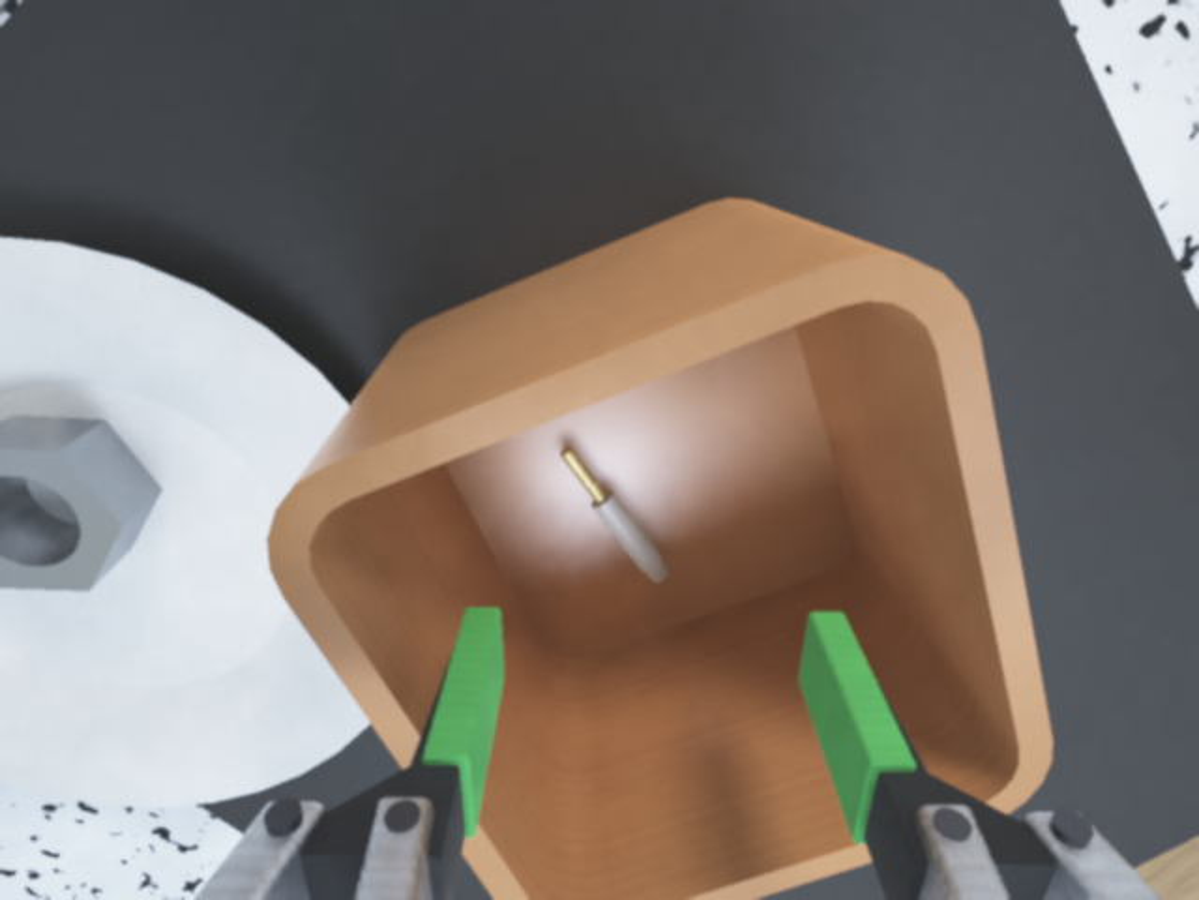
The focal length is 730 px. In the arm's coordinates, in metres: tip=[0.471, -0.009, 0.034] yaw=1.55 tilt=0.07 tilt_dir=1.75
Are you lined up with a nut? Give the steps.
Nut: pixel (90, 488)
Going straight down, the gripper lands at: (620, 478)
Error right in the picture ~ -0.128 m
Error up in the picture ~ 0.010 m
Picture right, in the arm's axes = (cos(yaw), sin(yaw)) = (cos(1.55), sin(1.55)) = (0.021, 1.000)
Picture up, in the arm's axes = (-sin(yaw), cos(yaw)) = (-1.000, 0.021)
Move = error right * picture right + error up * picture up = -0.128 * (0.021, 1.000) + 0.010 * (-1.000, 0.021) = (-0.013, -0.128) m
New position = tip + move = (0.471, -0.009) + (-0.013, -0.128) = (0.458, -0.137) m
Length of the move = sqrt((-0.013)**2 + (-0.128)**2) = 0.129 m
Lined up (within 0.02 m)? 0.129 >= 0.02, so no
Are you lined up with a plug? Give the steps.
Plug: pixel (617, 520)
Going straight down, the gripper lands at: (620, 478)
Error right in the picture ~ -0.002 m
Error up in the picture ~ -0.009 m
Picture right, in the arm's axes = (cos(yaw), sin(yaw)) = (cos(1.55), sin(1.55)) = (0.021, 1.000)
Picture up, in the arm's axes = (-sin(yaw), cos(yaw)) = (-1.000, 0.021)
Move = error right * picture right + error up * picture up = -0.002 * (0.021, 1.000) + (-0.009) * (-1.000, 0.021) = (0.009, -0.002) m
New position = tip + move = (0.471, -0.009) + (0.009, -0.002) = (0.480, -0.011) m
Length of the move = sqrt(0.009**2 + (-0.002)**2) = 0.009 m
Lined up (within 0.02 m)? 0.009 < 0.02, so yes
